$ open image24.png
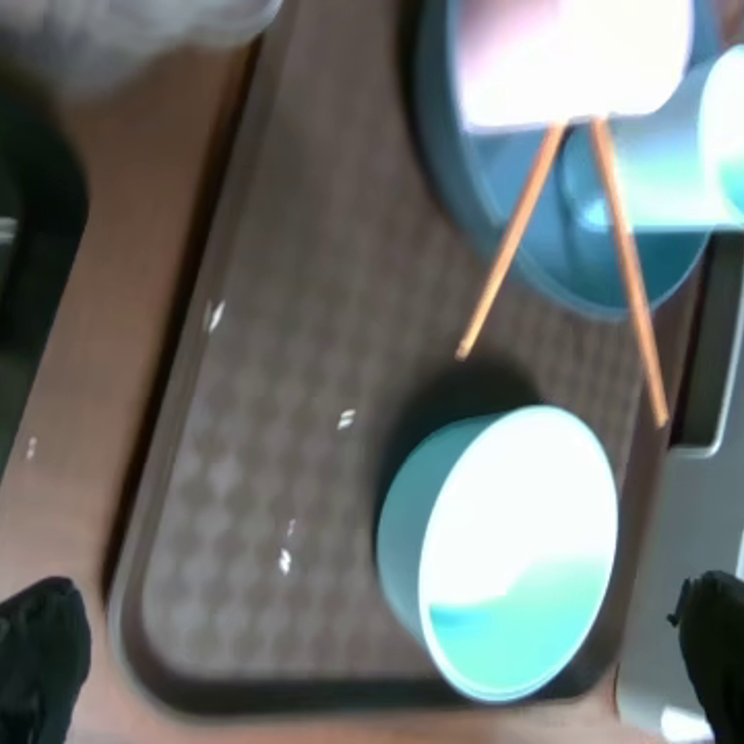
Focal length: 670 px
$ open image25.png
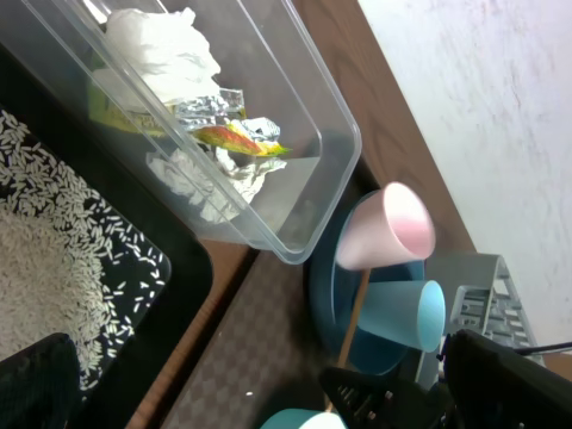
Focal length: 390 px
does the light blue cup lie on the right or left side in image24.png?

right

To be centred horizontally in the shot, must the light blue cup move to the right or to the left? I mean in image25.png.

left

